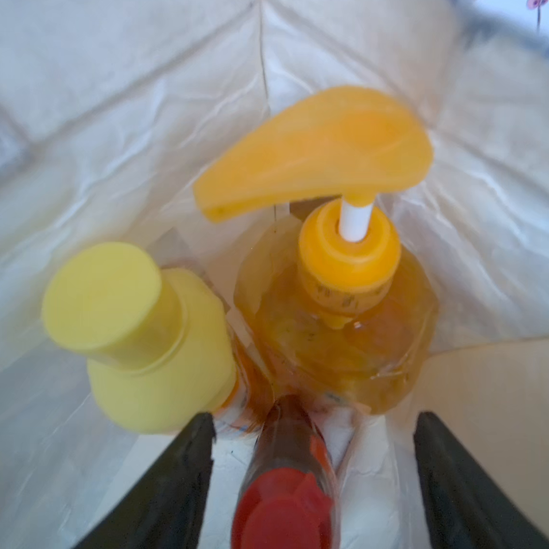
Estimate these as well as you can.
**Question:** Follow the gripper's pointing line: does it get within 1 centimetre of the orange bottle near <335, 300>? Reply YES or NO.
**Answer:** NO

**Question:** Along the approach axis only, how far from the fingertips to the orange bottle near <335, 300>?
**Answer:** 1.1 inches

